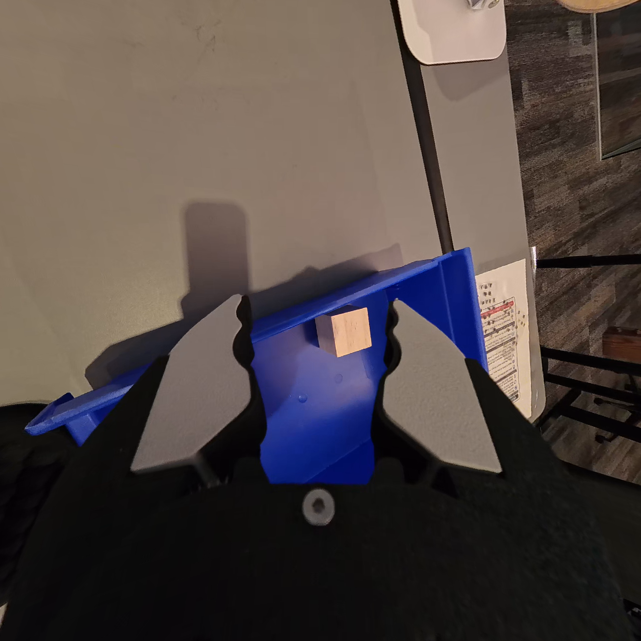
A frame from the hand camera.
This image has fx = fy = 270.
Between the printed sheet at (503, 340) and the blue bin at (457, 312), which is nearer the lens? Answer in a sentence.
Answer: The blue bin is the nearer one.
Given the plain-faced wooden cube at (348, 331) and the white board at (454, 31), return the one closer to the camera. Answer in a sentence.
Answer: The plain-faced wooden cube is nearer.
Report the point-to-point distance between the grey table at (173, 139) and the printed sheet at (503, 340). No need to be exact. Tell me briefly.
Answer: Estimated: 48 centimetres.
